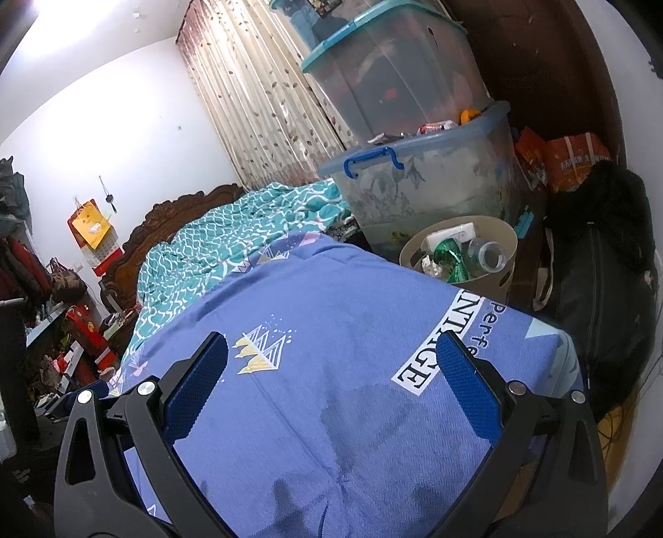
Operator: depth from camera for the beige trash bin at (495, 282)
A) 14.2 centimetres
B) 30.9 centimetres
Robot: B
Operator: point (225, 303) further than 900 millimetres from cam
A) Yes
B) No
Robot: B
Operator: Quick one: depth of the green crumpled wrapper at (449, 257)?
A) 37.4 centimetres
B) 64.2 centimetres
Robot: A
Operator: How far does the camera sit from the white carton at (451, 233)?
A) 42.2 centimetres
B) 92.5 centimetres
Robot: A
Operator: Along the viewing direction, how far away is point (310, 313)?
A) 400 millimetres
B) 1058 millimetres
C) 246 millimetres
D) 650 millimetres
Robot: A
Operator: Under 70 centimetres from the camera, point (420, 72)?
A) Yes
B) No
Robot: A
